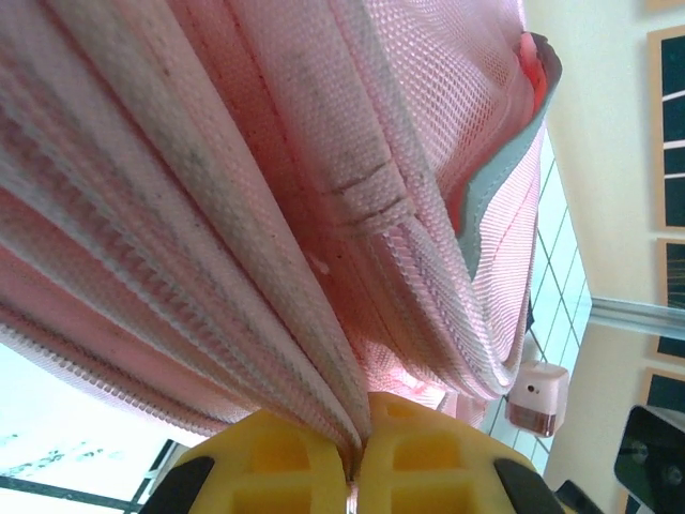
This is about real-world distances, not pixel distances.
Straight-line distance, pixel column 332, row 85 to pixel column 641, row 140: 59 centimeters.
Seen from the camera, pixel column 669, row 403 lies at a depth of 74 centimeters.
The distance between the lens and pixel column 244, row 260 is 6 centimeters.
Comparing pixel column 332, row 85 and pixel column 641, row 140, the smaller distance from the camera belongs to pixel column 332, row 85.
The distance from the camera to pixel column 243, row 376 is 7 centimeters.
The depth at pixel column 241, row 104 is 7 centimeters.
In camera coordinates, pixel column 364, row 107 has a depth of 7 centimeters.
